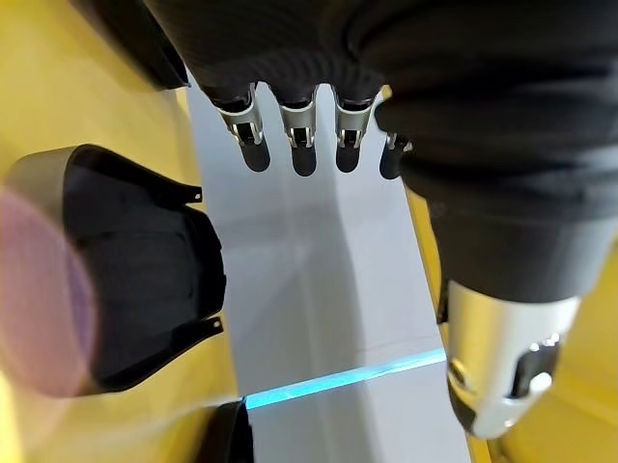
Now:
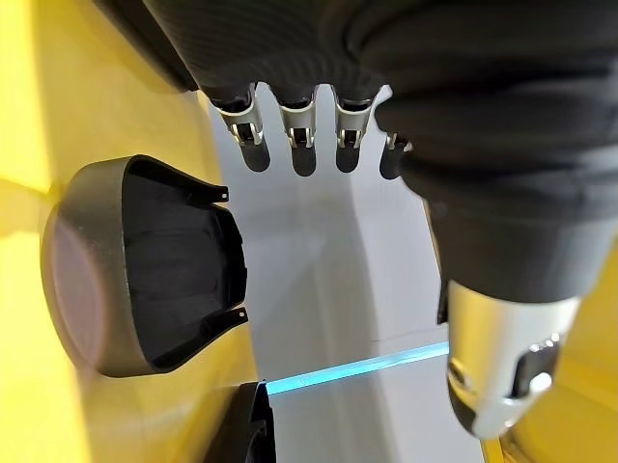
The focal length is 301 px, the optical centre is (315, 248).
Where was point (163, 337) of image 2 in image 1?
[123, 350]
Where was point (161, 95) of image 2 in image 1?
[134, 91]
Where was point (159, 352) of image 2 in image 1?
[119, 367]
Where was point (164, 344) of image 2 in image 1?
[124, 358]
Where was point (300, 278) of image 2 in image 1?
[285, 286]
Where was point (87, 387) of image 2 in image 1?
[26, 409]
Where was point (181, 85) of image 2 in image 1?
[157, 83]
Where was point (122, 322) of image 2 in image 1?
[63, 334]
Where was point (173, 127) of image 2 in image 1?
[146, 125]
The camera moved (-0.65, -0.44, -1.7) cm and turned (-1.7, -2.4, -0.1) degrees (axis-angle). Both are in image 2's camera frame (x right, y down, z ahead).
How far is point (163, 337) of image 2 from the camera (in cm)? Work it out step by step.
Match in image 1: (123, 350)
Lens distortion: small
Without the rotation = (123, 350) rotated by (1.7, 2.4, 0.1) degrees = (142, 337)
Shift in x = 142 − 163 = -21 px
Pixels from centre = 142 − 315 = -173 px
Depth = (focal length × move right − pixels from centre × move ahead) / shift = (301 × (-0.65) − (-173) × (-1.7)) / (-21) = (-195.65 − 294.1) / (-21) = -489.75 / (-21) = 23.3 cm
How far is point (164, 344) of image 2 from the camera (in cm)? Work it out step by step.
Match in image 1: (124, 358)
Lens distortion: small
Without the rotation = (124, 358) rotated by (1.7, 2.4, 0.1) degrees = (143, 345)
Shift in x = 143 − 164 = -21 px
Pixels from centre = 143 − 315 = -172 px
Depth = (focal length × move right − pixels from centre × move ahead) / shift = (301 × (-0.65) − (-172) × (-1.7)) / (-21) = (-195.65 − 292.4) / (-21) = -488.05 / (-21) = 23.2 cm
